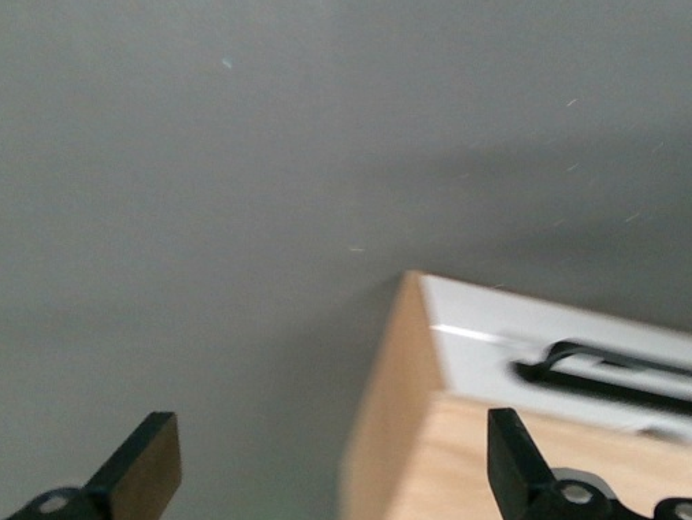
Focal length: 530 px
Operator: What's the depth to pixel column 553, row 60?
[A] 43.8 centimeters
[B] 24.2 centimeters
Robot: [A] 43.8 centimeters
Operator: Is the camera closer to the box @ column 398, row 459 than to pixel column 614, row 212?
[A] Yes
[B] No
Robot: [A] Yes
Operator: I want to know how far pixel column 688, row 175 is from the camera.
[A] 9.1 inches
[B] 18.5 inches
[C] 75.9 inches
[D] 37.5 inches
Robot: [B] 18.5 inches
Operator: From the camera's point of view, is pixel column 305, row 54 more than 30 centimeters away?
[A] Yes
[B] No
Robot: [A] Yes
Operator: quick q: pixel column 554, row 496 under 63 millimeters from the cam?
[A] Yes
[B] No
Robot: [B] No
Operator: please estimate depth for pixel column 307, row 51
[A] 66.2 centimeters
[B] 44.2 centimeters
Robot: [B] 44.2 centimeters
